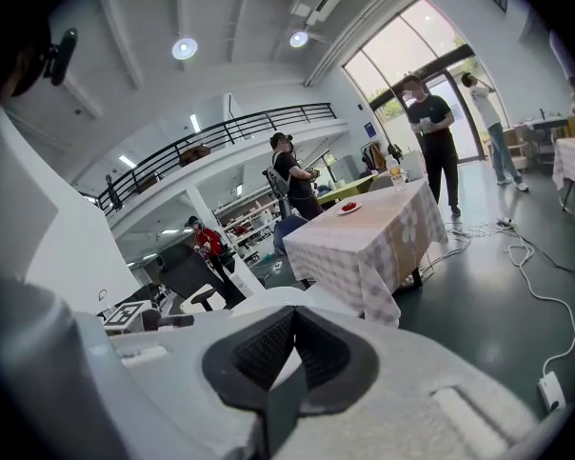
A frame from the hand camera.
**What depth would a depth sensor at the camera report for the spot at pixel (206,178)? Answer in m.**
2.90 m

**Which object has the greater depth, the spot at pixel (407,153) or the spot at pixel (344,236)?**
the spot at pixel (407,153)

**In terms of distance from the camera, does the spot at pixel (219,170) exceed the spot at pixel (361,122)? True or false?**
false

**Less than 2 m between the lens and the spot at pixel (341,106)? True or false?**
false

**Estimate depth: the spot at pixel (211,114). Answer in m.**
3.48 m

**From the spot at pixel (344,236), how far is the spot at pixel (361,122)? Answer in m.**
5.14 m

